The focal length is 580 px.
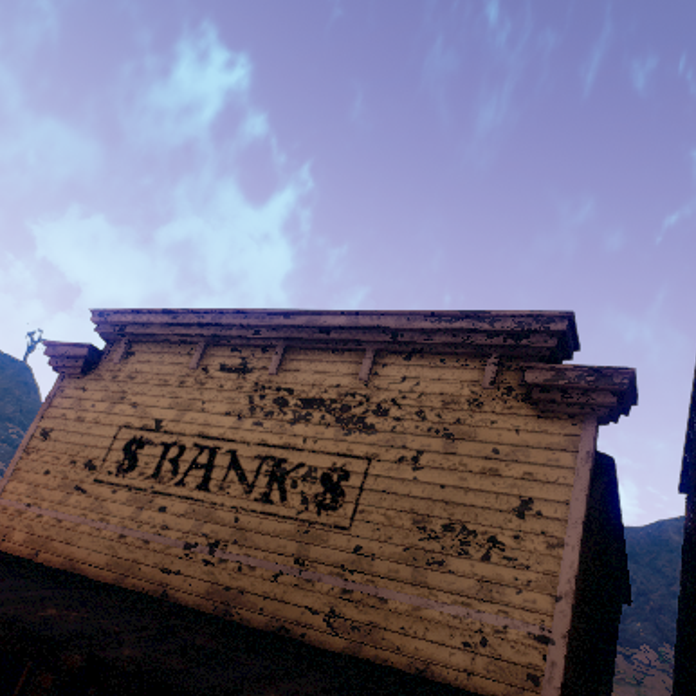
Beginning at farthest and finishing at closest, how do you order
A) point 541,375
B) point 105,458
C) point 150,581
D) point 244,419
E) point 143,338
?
1. point 143,338
2. point 105,458
3. point 244,419
4. point 150,581
5. point 541,375

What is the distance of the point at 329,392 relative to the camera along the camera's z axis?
879 cm

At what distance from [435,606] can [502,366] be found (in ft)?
10.7

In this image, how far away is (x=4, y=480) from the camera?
1089 centimetres

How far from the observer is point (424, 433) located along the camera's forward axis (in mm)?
7682

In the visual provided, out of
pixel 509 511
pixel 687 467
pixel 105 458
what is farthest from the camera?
pixel 687 467

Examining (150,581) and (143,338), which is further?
(143,338)

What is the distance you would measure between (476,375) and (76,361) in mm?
7864

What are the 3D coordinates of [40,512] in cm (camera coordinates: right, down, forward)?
(-517, 283, 1005)

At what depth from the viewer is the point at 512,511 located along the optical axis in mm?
6588

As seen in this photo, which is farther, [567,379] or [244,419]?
[244,419]

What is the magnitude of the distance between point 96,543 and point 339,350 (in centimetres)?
486

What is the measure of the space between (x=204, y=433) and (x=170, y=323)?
96.9 inches

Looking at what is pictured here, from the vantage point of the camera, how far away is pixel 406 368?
8407 millimetres

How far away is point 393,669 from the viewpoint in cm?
613

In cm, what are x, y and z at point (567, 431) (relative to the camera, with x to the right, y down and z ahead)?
(271, 103, 683)

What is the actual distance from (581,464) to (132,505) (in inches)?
269

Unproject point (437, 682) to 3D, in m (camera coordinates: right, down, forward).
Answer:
(0.97, 3.65, 5.88)

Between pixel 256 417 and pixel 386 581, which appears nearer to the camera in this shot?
pixel 386 581

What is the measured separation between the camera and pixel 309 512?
7.82 meters

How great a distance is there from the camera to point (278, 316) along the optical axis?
9679mm

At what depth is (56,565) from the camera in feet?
30.4

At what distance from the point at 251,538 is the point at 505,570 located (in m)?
3.59
